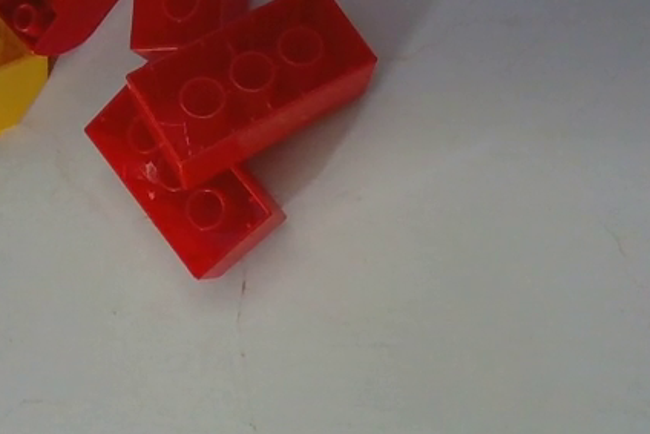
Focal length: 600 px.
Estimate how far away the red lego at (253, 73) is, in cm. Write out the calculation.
Physical size ≈ 3.5 cm
Opposite edges: (228, 24), (285, 136)
Size in pixels = √((285 − 228)² + (136 − 24)²) = 126 px
Distance from the camera = focal length × physical size / size in pixels = 600 × 3.5 / 126 = 16.7 cm
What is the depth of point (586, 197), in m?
0.170
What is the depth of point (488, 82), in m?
0.177
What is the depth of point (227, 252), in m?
0.182
